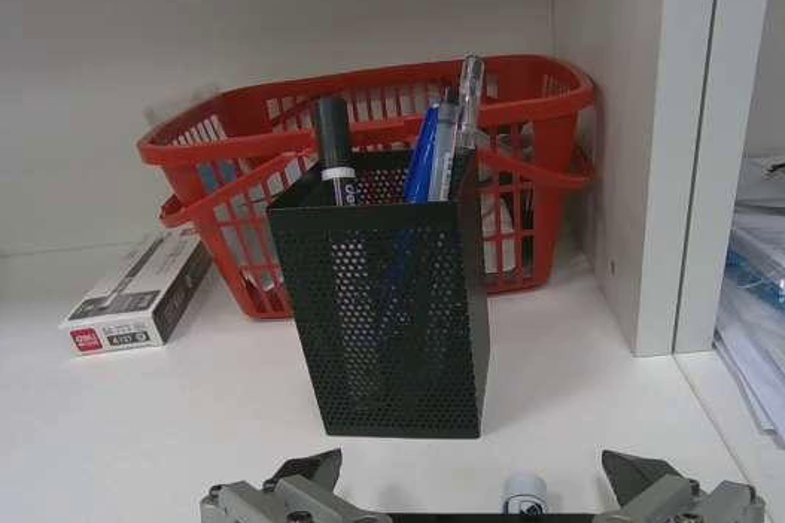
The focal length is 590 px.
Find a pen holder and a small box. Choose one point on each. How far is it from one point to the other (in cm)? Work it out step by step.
Pen holder: pixel (383, 273), depth ≈ 22.0 cm
Small box: pixel (131, 310), depth ≈ 35.0 cm
Difference in the image plane ≈ 16.5 cm
Depth difference = 35.0 - 22.0 = 13.0 cm
Total distance = √(difference in the image plane² + depth difference²) = √(16.5² + 13.0²) = 21.0 cm
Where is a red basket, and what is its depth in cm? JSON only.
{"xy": [234, 149], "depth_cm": 28.6}
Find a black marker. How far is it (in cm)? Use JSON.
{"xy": [329, 116], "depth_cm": 25.5}
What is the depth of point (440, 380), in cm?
24.4
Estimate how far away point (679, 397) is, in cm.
26.6
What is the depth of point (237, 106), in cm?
42.2
